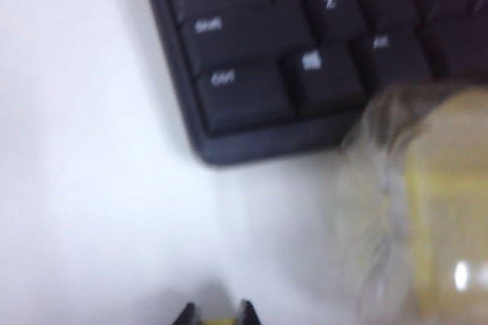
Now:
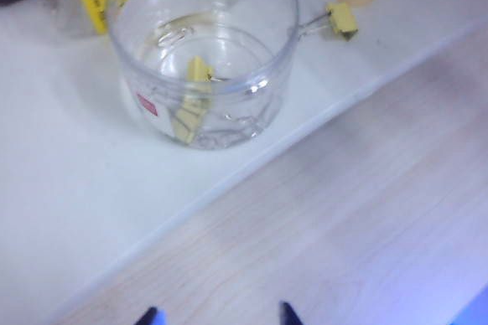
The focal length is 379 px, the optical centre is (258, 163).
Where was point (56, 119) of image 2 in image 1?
out of view
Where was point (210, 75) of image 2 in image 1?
out of view
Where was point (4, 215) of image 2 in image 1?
out of view
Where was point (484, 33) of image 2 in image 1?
out of view
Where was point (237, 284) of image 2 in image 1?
out of view
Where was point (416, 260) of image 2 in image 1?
out of view
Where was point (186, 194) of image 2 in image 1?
out of view
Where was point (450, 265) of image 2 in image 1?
out of view
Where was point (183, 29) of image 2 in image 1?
out of view
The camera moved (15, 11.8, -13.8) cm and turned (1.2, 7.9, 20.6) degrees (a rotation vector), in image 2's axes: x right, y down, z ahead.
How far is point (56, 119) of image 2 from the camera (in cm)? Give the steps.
Same point in image 1: out of view, so can't triangulate
Depth by eye ~ 23.6 cm
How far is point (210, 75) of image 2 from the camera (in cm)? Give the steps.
Same point in image 1: out of view, so can't triangulate
Depth by eye ~ 25.2 cm
